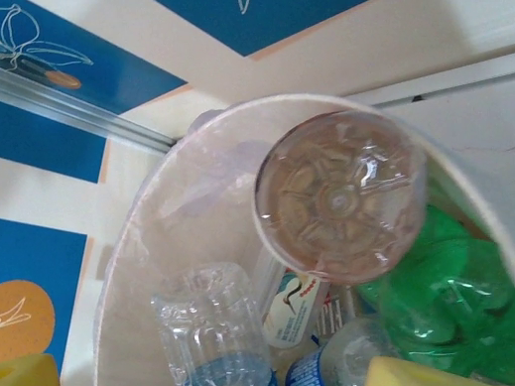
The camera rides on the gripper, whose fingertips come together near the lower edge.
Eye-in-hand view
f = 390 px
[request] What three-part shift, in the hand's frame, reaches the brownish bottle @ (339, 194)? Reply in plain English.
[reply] Move the gripper 4.1 centimeters right, 2.8 centimeters up and 4.8 centimeters forward.
